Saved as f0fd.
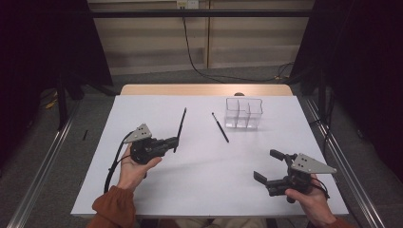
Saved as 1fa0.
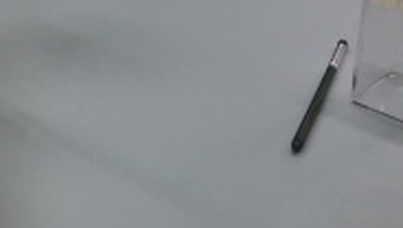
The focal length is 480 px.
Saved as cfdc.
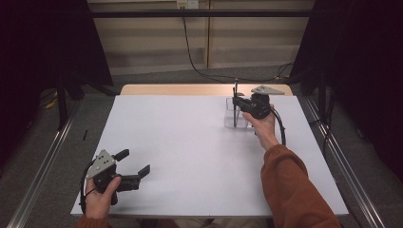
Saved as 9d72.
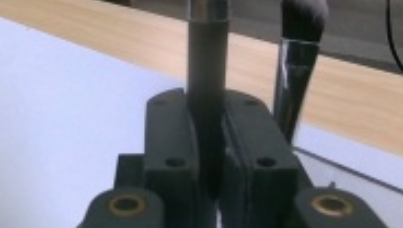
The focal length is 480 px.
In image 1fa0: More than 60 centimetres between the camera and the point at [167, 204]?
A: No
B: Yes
A

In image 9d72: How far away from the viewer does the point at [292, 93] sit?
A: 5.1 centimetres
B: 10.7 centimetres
B

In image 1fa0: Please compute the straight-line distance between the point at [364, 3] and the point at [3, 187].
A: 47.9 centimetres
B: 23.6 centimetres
B

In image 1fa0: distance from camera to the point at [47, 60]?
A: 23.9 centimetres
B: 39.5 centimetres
B

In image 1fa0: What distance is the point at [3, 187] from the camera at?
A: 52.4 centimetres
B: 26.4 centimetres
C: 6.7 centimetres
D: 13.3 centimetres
B

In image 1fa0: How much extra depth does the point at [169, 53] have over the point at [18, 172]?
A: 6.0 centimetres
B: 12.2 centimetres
B

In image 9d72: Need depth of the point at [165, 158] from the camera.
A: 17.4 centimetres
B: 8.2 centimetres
B

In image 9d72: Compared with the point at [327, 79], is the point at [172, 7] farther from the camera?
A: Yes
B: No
A

